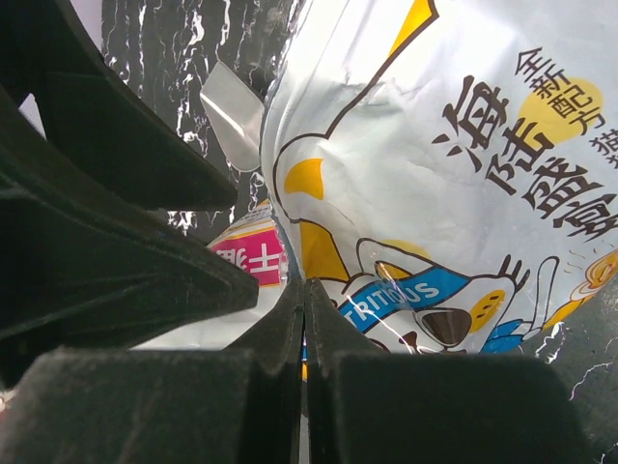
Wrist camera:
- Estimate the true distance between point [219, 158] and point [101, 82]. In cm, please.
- about 37.4 cm
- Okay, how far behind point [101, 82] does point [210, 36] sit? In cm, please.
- about 34.0 cm
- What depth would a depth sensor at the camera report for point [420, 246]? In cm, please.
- about 13.6 cm
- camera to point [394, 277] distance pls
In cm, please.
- about 14.5 cm
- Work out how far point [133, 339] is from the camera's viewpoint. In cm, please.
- about 12.2 cm
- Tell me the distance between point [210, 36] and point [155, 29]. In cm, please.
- about 11.9 cm
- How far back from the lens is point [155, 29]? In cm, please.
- about 53.9 cm
